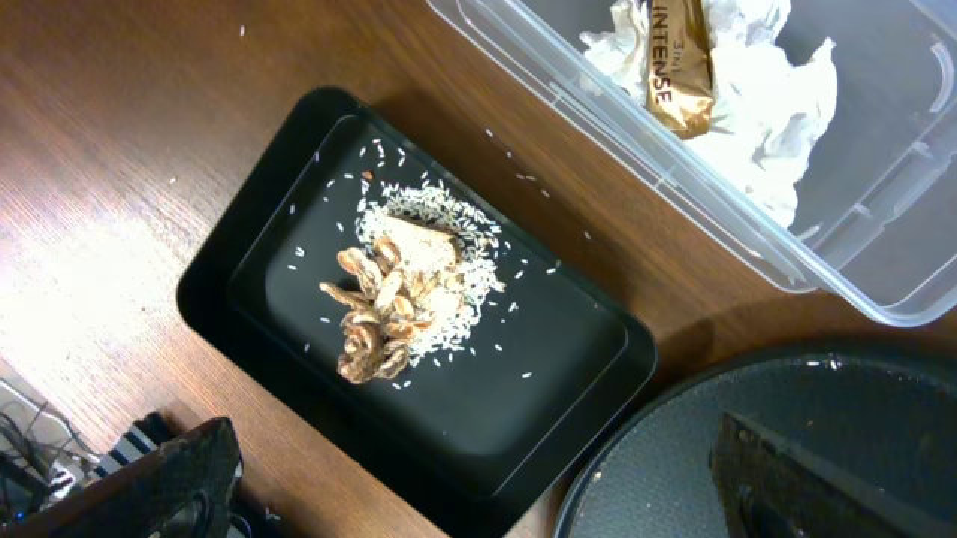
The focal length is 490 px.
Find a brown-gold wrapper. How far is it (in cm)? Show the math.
Location: (679, 59)
Edge pixels: (649, 69), (711, 69)
Apparent span = 711 - 649 = 62 px
Actual span ~ 3.5 cm
Depth = focal length * actual span / apparent span = 490 * 3.5 / 62 = 27.7 cm
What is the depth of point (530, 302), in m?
0.330
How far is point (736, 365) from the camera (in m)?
0.316
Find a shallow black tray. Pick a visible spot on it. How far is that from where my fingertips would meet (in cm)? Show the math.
Where the fingertips would meet: at (474, 442), depth ~ 9.5 cm
Shallow black tray: at (470, 438), depth ~ 34.6 cm
Forward = object depth - fingertip depth = 34.6 - 9.5 = 25.1 cm
Right of the fingertips ~ -0.6 cm
Down from the fingertips ~ 8.6 cm
Straight-line distance = sqrt(forward**2 + right**2 + down**2) = sqrt(25.1**2 + (-0.6)**2 + 8.6**2) = 26.5 cm
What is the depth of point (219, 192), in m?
0.348
